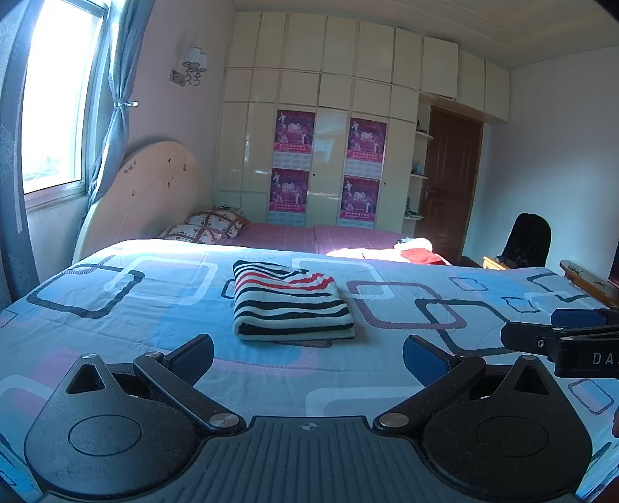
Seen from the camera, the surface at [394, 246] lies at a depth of 7 feet.
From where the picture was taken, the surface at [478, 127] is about 10 feet away.
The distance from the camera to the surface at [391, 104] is 9 feet.
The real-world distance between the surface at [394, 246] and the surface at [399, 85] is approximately 6 feet.
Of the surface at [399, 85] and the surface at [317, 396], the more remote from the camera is the surface at [399, 85].
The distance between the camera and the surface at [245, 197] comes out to 10 feet.
